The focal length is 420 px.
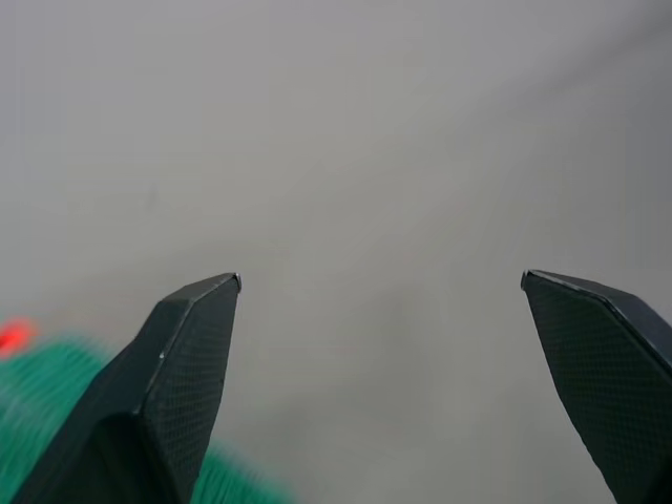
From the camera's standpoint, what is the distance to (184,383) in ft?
0.215

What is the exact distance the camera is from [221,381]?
0.281ft

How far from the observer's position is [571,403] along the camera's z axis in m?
0.081

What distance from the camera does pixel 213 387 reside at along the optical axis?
0.260 feet

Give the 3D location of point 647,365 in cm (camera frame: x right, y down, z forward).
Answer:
(4.7, 1.7, 6.0)

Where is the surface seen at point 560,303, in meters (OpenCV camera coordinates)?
(0.047, 0.011, 0.085)

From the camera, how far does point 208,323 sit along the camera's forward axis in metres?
0.078

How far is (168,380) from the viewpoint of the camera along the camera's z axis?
6.1cm

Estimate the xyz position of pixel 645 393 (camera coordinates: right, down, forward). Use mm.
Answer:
(47, 22, 61)

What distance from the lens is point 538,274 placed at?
0.097 m

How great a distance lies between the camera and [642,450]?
2.41 inches

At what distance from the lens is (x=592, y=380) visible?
0.074 meters

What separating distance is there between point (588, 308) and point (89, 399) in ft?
0.275
